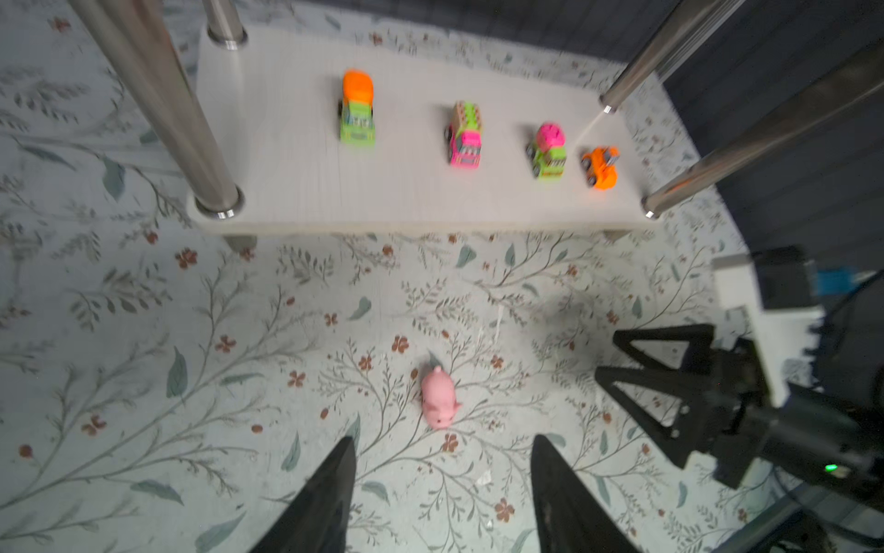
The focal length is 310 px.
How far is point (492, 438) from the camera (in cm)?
30.0
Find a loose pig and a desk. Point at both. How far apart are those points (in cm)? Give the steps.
Loose pig: pixel (437, 400), depth ≈ 27.1 cm
Desk: pixel (191, 359), depth ≈ 24.5 cm
Difference in the image plane ≈ 19.8 cm
Depth difference = 27.1 − 24.5 = 2.6 cm
Distance = √(difference in the image plane² + depth difference²) = √(19.8² + 2.6²) = 20.0 cm
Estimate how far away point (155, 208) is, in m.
0.272
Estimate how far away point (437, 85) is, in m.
0.344
